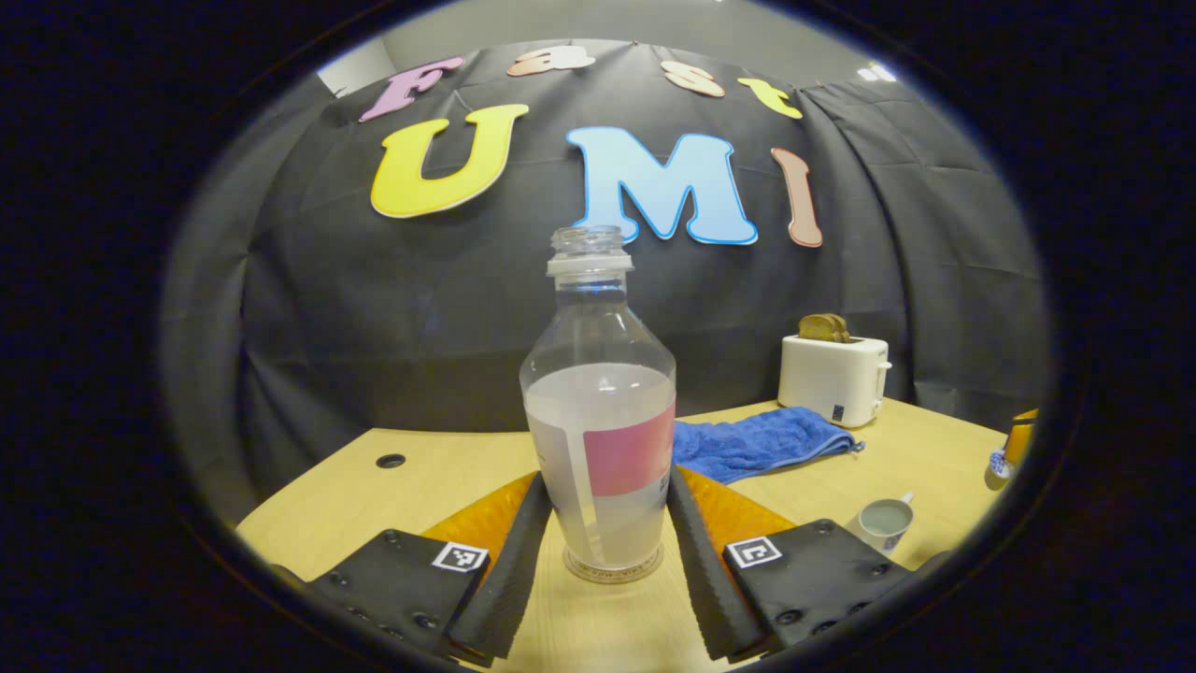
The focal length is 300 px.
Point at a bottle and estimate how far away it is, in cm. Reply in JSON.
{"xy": [600, 367], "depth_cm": 9.4}
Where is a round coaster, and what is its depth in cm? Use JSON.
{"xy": [591, 571], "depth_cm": 13.5}
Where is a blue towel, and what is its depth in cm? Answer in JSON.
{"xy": [787, 436], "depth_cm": 36.2}
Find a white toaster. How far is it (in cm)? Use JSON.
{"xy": [832, 372], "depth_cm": 39.5}
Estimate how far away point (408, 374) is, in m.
0.49
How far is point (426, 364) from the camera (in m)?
0.49
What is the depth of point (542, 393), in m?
0.10
